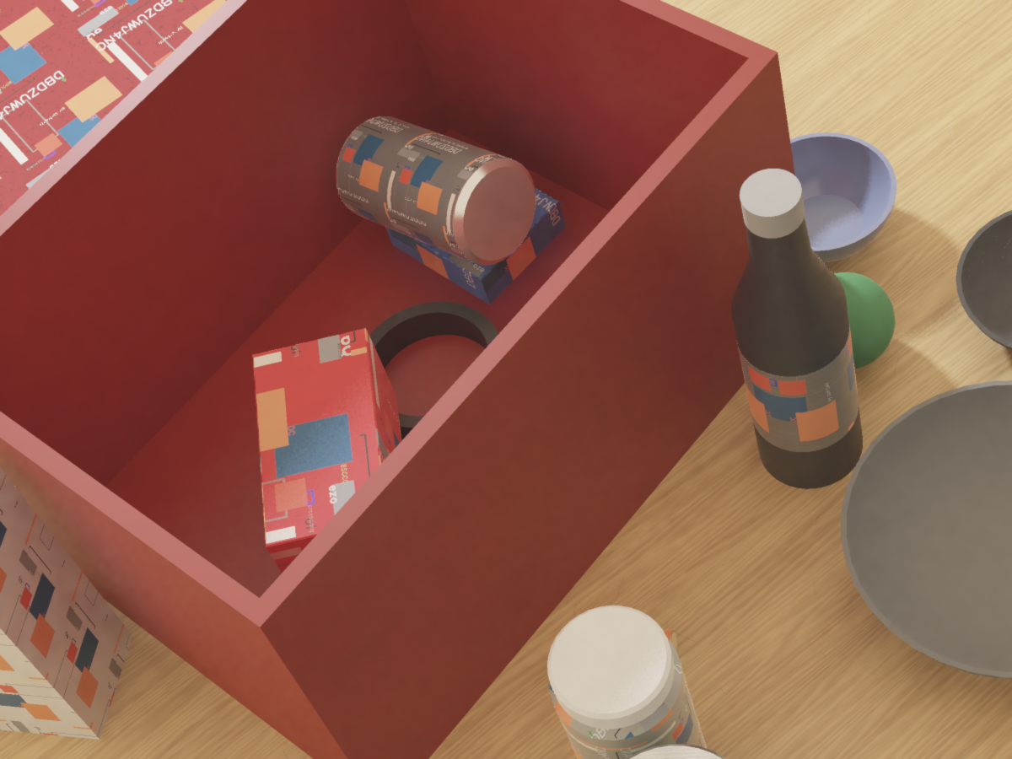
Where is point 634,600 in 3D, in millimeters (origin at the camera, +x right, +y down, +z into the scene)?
(72, 124, 1128)

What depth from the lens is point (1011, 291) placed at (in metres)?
1.187

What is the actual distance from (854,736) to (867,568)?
0.292 feet

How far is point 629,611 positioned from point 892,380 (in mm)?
291

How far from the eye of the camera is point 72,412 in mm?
1192

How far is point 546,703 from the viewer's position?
43.45 inches

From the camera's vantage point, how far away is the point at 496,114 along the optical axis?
4.235 feet

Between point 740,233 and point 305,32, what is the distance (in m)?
0.295

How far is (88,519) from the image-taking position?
1.011m

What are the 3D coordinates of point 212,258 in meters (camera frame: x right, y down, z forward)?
(-0.179, -0.074, 1.226)

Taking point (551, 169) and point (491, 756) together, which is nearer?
point (491, 756)

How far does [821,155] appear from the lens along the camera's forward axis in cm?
124.8

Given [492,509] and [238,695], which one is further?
[238,695]

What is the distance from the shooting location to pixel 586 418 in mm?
1061

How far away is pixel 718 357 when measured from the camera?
3.776 ft

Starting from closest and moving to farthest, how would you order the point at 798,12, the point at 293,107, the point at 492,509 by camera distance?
the point at 492,509 < the point at 293,107 < the point at 798,12

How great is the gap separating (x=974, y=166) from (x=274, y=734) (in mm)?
550
